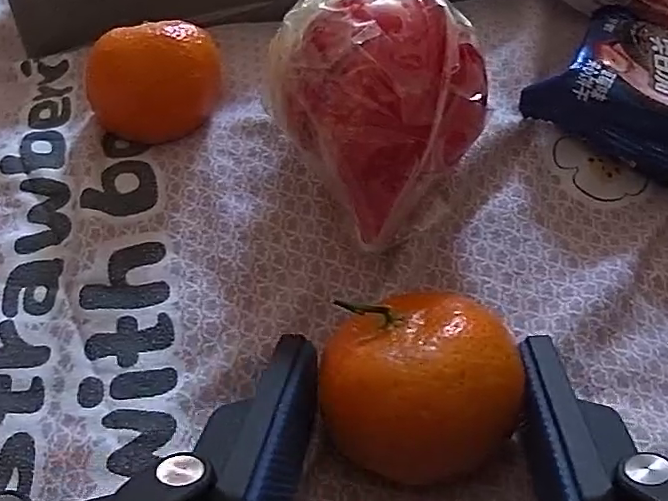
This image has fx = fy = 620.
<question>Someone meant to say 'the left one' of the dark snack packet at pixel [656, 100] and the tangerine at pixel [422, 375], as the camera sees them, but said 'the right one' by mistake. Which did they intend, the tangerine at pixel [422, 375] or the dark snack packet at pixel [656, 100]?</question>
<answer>the tangerine</answer>
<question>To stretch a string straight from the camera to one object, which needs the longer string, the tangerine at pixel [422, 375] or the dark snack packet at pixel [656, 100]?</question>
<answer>the dark snack packet</answer>
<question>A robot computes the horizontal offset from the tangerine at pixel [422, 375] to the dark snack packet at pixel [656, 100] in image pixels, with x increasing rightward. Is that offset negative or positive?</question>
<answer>positive</answer>
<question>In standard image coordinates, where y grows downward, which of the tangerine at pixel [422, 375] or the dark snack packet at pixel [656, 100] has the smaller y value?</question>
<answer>the dark snack packet</answer>
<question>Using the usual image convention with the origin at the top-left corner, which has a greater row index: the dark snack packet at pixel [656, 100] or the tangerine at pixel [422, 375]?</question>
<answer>the tangerine</answer>
